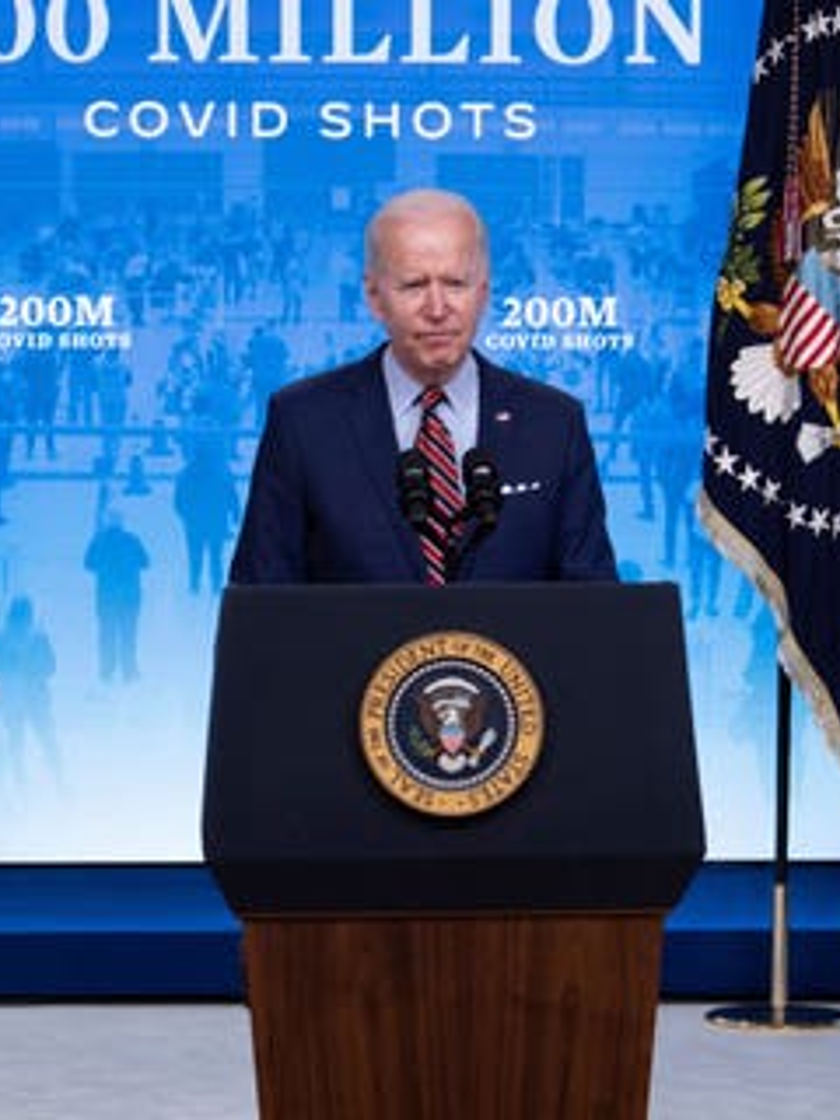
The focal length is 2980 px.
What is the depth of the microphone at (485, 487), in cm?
298.0
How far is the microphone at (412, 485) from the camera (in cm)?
298.0
